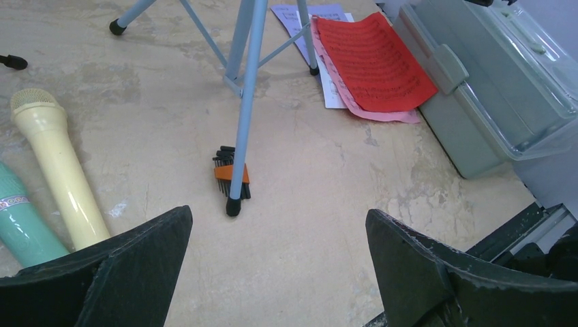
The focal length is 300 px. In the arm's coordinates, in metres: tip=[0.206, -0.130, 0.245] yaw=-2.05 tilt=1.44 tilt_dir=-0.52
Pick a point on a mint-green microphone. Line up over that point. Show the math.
Mint-green microphone: at (31, 241)
Spot straight below the gripper: (216, 296)
Offset right in the image ≈ -0.180 m
Offset up in the image ≈ 0.028 m
Image right, in the arm's axes = (cos(yaw), sin(yaw)) = (cos(-2.05), sin(-2.05)) = (-0.461, -0.887)
Image up, in the arm's axes = (-sin(yaw), cos(yaw)) = (0.887, -0.461)
Move = offset right · image right + offset up · image up = -0.180 · (-0.461, -0.887) + 0.028 · (0.887, -0.461) = (0.108, 0.147) m
New position = tip + move = (0.206, -0.130) + (0.108, 0.147) = (0.314, 0.017) m
Length of the move = √(0.108² + 0.147²) = 0.182 m
Lined up before the move (within 0.02 m)? 0.182 ≥ 0.02, so no
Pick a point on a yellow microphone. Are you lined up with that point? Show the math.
Yellow microphone: at (39, 115)
Spot straight below the gripper: (216, 296)
Offset right in the image ≈ -0.226 m
Offset up in the image ≈ 0.162 m
Image right, in the arm's axes = (cos(yaw), sin(yaw)) = (cos(-2.05), sin(-2.05)) = (-0.461, -0.887)
Image up, in the arm's axes = (-sin(yaw), cos(yaw)) = (0.887, -0.461)
Move = offset right · image right + offset up · image up = -0.226 · (-0.461, -0.887) + 0.162 · (0.887, -0.461) = (0.248, 0.126) m
New position = tip + move = (0.206, -0.130) + (0.248, 0.126) = (0.454, -0.004) m
Length of the move = √(0.248² + 0.126²) = 0.278 m
Lined up (within 0.02 m)? 0.278 ≥ 0.02, so no
